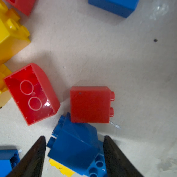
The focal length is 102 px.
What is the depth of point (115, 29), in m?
0.10
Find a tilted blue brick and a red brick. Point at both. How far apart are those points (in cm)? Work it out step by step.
Tilted blue brick: at (72, 144), depth ≈ 9.1 cm
Red brick: at (89, 104), depth ≈ 10.0 cm
Gap in the image plane ≈ 3.6 cm
Depth gap = 10.0 − 9.1 = 0.9 cm
Distance = √(gap in the image plane² + depth gap²) = √(3.6² + 0.9²) = 3.7 cm
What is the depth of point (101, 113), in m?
0.10
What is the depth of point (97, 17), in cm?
9.7
